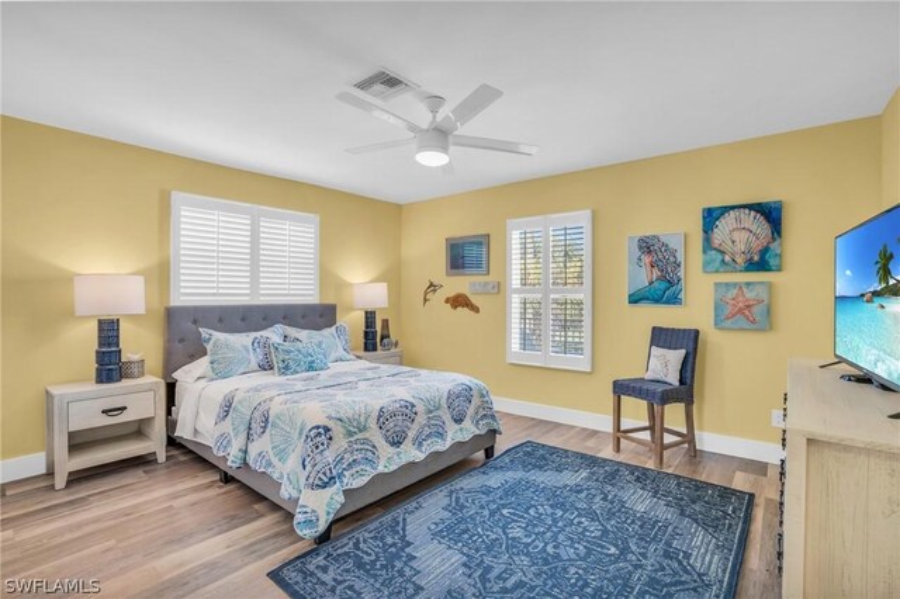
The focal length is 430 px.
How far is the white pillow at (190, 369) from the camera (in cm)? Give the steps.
Edges: (172, 377), (208, 360)
Real span ≈ 33.9 cm
Span in pixels = √((208 - 172)² + (377 - 360)²) = 40 px
Distance = focal length · real span / span in pixels = 430 · 33.9 / 40 = 364.4 cm
